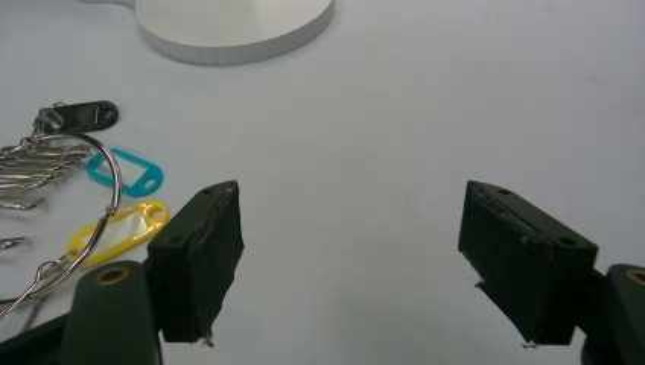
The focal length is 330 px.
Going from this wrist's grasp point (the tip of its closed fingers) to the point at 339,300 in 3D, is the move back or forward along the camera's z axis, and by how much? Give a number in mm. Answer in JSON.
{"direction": "forward", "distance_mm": 35}

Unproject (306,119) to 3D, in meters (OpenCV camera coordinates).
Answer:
(-0.010, -0.040, 0.213)

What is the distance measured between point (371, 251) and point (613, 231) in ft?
0.400

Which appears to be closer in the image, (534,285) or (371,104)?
(534,285)

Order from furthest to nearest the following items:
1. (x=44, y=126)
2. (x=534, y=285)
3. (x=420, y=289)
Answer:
(x=44, y=126), (x=420, y=289), (x=534, y=285)

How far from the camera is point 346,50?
0.830ft

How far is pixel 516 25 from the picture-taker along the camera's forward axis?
0.880 feet

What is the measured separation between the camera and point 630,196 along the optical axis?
17.6 centimetres

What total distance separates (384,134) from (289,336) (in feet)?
0.413

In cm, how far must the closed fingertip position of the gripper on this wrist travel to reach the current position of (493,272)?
4.8

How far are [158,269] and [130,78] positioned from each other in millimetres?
226

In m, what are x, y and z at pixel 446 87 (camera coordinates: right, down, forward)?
(0.086, -0.065, 0.227)

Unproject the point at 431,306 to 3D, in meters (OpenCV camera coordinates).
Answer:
(0.048, 0.055, 0.146)

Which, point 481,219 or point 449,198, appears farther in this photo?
point 449,198

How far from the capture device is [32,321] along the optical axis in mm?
145

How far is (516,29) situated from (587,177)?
14.6 cm

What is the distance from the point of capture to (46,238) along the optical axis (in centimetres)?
16.8

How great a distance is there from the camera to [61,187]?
185 millimetres

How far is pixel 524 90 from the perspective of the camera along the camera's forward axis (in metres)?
0.224

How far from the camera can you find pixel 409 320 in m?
0.143

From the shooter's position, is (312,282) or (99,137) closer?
(312,282)

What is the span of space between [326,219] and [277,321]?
0.054 m

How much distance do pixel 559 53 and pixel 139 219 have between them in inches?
12.02

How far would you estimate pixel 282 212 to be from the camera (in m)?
0.174

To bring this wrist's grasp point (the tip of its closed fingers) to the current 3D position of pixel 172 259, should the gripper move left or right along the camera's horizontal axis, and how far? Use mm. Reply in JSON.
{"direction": "left", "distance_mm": 38}

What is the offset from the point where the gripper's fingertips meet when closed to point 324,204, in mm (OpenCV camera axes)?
(-7, 5, 64)

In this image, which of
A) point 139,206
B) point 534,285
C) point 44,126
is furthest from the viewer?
point 44,126
